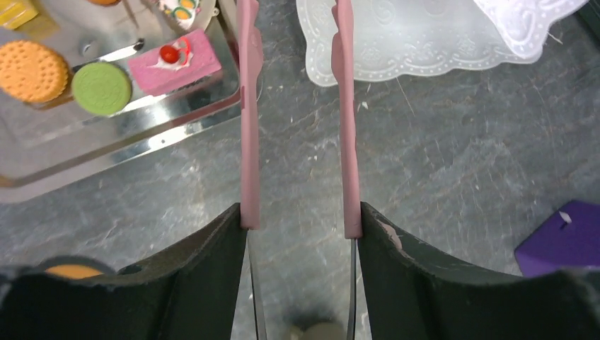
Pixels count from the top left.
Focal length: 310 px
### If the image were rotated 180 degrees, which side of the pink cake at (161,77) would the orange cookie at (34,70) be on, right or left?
right

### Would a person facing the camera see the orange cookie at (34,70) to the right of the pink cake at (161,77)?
yes

